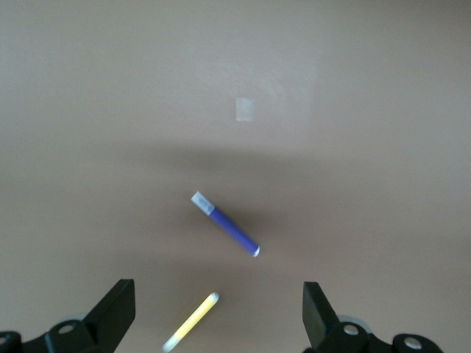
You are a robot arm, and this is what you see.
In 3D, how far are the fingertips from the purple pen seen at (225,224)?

Approximately 266mm.

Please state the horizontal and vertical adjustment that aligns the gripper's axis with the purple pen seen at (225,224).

Left by 9mm / down by 29mm.

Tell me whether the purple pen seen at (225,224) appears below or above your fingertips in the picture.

Above.

